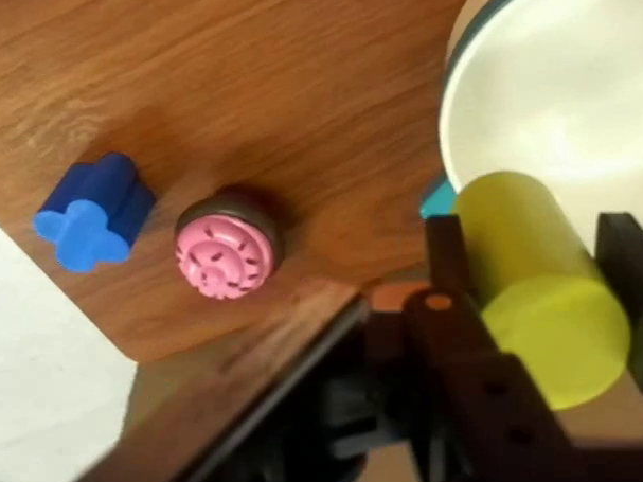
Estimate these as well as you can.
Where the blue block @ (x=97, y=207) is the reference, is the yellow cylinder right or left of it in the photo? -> right
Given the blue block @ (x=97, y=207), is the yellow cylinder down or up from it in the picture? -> down
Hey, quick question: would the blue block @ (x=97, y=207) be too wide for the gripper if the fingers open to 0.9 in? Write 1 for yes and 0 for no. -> 1
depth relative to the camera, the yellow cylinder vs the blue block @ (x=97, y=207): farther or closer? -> closer
